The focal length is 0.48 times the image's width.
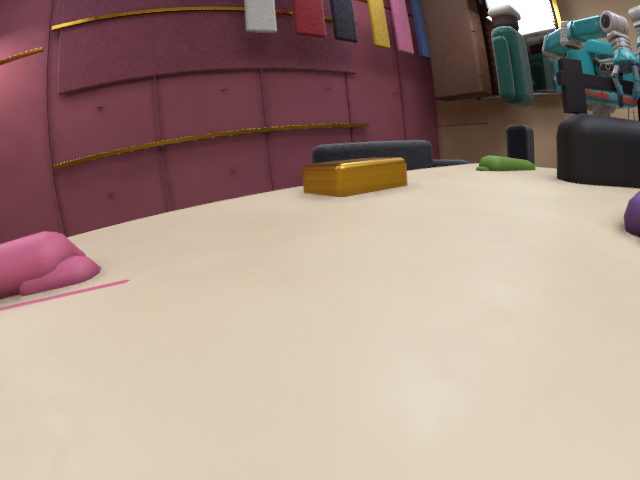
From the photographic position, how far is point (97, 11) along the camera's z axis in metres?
1.267

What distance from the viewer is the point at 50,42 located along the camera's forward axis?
3.853ft

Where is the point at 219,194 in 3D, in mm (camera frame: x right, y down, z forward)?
(-724, -328, 2102)

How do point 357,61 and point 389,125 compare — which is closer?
point 357,61

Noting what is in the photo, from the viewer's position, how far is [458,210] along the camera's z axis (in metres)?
0.353

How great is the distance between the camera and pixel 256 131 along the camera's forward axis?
2.081 m

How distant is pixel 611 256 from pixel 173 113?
2236mm

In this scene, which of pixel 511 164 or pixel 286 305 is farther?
pixel 511 164

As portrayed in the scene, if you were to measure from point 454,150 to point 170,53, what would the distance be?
2.925 meters

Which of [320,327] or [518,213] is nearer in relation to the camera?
[320,327]

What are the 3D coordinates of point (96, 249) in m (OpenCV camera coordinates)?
(-0.323, 0.014, 0.358)

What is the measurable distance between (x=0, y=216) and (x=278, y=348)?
2.423 metres

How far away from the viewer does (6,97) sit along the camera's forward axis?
109.5cm

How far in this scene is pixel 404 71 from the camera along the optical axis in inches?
109.63

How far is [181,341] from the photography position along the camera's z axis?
138mm

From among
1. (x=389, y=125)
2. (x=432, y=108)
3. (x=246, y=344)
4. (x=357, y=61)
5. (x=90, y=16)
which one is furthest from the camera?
(x=432, y=108)

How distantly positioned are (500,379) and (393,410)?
42 millimetres

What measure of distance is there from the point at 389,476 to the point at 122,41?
7.818ft

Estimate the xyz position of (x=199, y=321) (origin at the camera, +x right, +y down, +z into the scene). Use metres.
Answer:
(-0.067, 0.046, 0.157)

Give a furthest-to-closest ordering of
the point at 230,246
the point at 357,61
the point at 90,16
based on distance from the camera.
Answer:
the point at 357,61 > the point at 90,16 > the point at 230,246

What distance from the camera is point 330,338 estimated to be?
0.439 feet

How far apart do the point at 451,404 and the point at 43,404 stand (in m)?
0.169

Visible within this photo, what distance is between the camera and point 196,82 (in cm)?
183.4
